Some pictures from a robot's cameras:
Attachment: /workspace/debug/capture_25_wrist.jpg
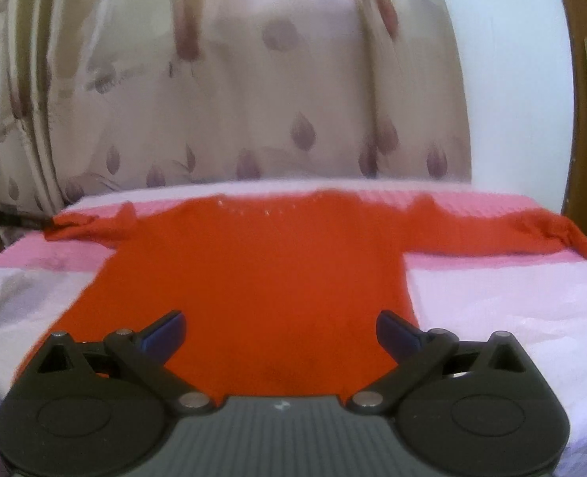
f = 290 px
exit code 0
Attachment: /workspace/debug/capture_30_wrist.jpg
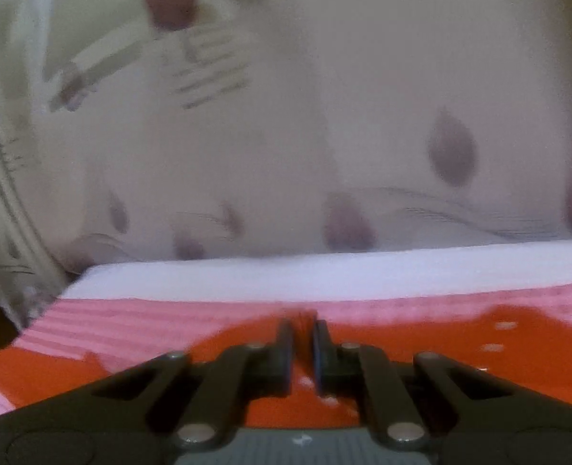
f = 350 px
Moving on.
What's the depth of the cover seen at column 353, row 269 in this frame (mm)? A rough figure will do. Around 366mm
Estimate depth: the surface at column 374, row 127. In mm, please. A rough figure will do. Around 344mm
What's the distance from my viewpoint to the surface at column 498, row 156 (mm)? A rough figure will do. Around 309mm
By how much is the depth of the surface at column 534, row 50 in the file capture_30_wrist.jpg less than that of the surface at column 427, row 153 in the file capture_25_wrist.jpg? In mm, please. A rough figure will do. 360mm
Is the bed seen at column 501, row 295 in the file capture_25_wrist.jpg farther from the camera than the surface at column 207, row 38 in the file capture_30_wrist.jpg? No
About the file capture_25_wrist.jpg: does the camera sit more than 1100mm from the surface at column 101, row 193 No
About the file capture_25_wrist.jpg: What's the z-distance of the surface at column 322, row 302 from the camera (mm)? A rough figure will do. Around 280mm
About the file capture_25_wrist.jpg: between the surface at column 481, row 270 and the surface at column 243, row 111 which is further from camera The surface at column 243, row 111
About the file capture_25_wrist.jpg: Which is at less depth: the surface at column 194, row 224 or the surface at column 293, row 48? The surface at column 194, row 224
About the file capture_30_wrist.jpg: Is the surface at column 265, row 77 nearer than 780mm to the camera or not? Yes
